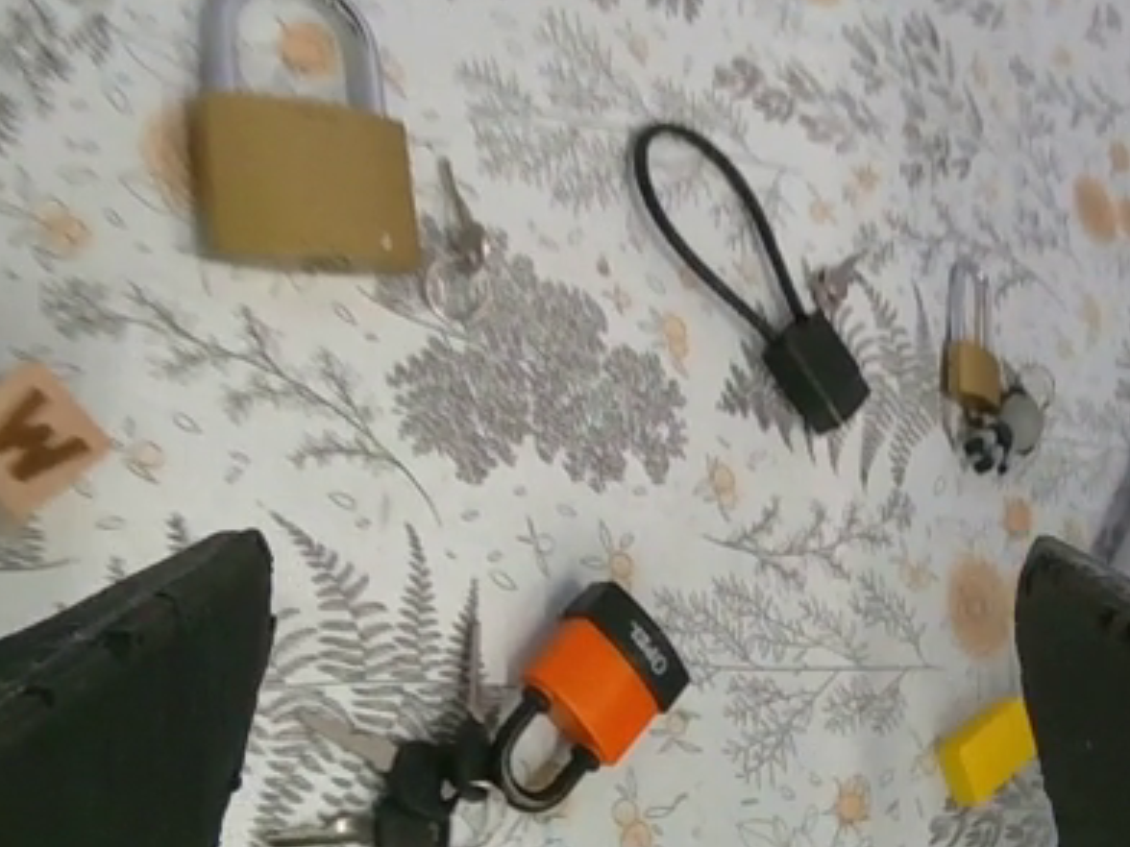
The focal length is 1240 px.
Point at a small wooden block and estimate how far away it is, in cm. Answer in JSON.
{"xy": [12, 447], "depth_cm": 29.3}
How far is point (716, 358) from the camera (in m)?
0.48
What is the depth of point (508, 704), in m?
0.39
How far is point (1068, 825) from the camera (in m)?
0.13
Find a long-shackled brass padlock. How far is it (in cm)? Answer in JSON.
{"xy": [301, 159], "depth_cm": 37.3}
